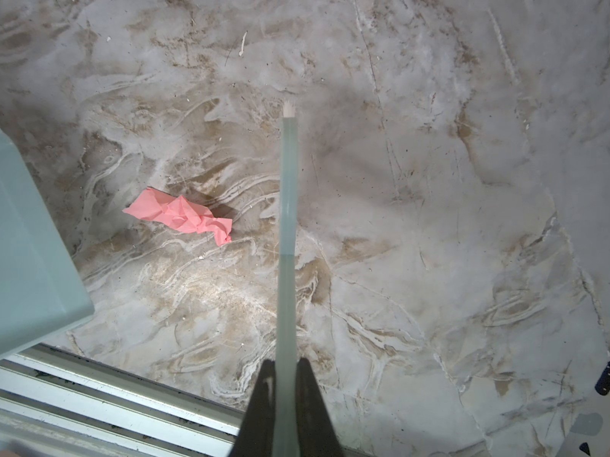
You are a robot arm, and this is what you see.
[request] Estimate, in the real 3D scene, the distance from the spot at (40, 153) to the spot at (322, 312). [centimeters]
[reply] 28.7 centimeters
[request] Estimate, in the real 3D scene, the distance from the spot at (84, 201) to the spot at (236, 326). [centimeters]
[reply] 17.6 centimeters
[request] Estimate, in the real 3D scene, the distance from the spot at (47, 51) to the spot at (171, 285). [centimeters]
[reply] 21.0 centimeters
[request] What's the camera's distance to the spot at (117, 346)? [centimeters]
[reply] 23.6 centimeters
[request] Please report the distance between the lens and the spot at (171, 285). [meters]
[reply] 0.235 meters
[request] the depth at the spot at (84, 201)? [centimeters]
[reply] 21.4 centimeters
